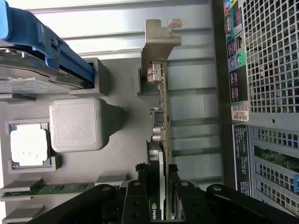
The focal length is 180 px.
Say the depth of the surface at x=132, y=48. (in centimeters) 24.0 cm
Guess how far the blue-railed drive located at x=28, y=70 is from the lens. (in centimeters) 10.9 cm
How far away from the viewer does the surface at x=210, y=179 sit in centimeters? 24.4 cm
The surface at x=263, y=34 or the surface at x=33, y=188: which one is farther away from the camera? The surface at x=33, y=188
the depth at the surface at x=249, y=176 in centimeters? 22.7 cm
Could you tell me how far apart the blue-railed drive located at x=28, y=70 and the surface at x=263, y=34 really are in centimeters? 18.3 cm
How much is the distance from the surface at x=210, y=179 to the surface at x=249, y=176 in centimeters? 4.8 cm
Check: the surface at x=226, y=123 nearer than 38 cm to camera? Yes
